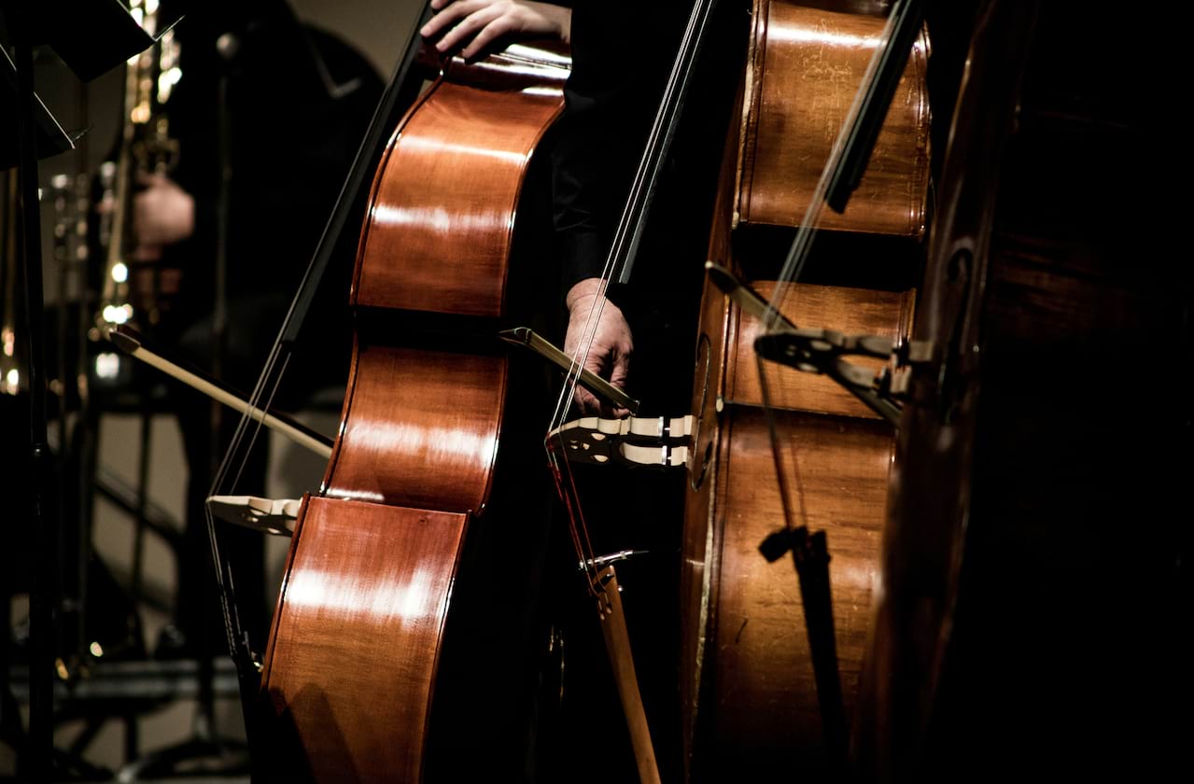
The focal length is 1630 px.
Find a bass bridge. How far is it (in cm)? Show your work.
Position in the image: (627, 441)
Edge pixels: (548, 438), (690, 441)
Size in the image = sqrt((690 - 548)^2 + (441 - 438)^2) = 142 px
Real size: about 16.0 cm
Depth = focal length * real size / size in the image = 1630 * 16.0 / 142 = 183.7 cm
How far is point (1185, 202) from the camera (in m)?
1.31
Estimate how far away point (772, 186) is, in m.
1.71
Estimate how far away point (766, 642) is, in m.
1.55
